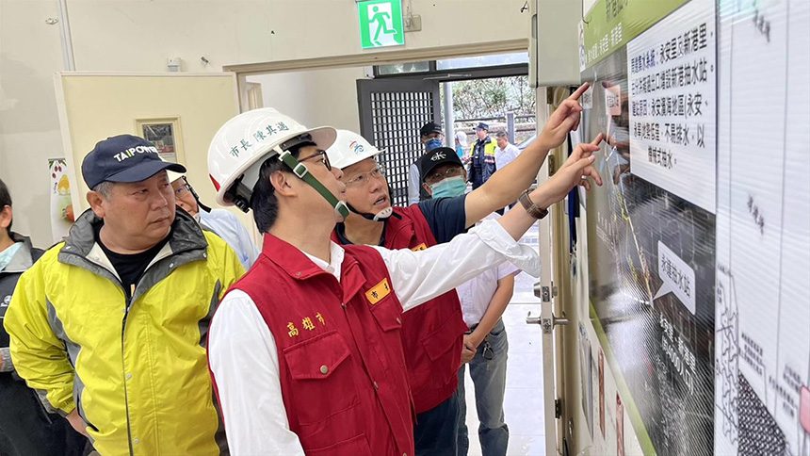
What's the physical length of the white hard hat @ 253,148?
0.26 m
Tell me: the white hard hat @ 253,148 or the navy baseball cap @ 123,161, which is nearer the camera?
the white hard hat
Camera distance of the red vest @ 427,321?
2.05 m
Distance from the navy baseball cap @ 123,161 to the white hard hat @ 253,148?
0.48 m
